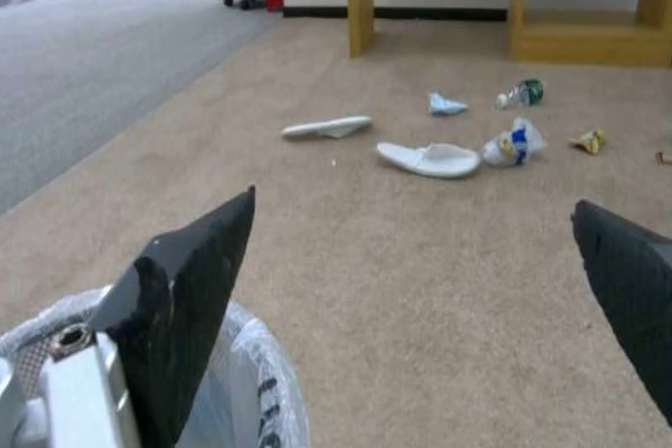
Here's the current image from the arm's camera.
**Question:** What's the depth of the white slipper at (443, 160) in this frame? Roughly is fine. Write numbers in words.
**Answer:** Ninety-nine centimetres

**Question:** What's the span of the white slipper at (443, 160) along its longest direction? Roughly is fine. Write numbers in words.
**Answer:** Twenty-three centimetres

